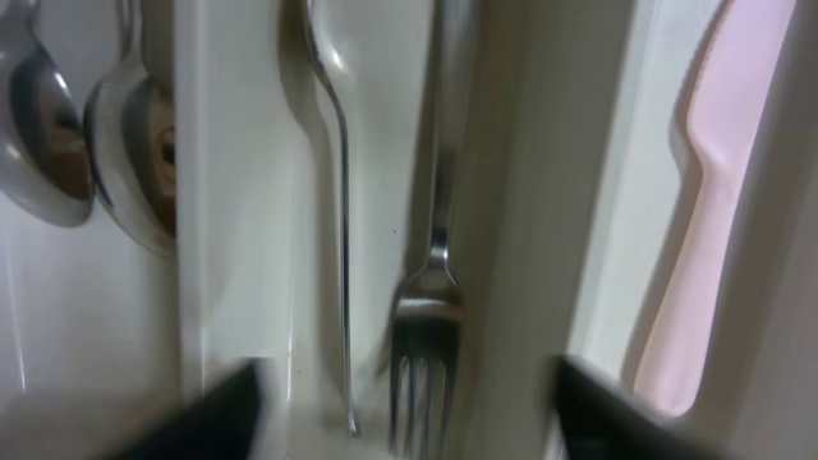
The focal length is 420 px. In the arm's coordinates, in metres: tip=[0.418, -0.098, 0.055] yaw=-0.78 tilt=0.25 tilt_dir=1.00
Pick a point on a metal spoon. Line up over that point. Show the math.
Metal spoon: pixel (46, 179)
Spot straight below the gripper: (417, 284)
Error right in the picture ≈ -0.134 m
Error up in the picture ≈ 0.039 m
Picture right, in the arm's axes = (cos(yaw), sin(yaw)) = (cos(-0.78), sin(-0.78)) = (0.711, -0.703)
Picture up, in the arm's axes = (-sin(yaw), cos(yaw)) = (0.703, 0.711)
Move = error right · picture right + error up · picture up = -0.134 · (0.711, -0.703) + 0.039 · (0.703, 0.711) = (-0.068, 0.122) m
New position = tip + move = (0.418, -0.098) + (-0.068, 0.122) = (0.350, 0.024) m
Length of the move = √((-0.068)² + 0.122²) = 0.140 m
Lined up to begin with (within 0.02 m)? 0.140 ≥ 0.02, so no
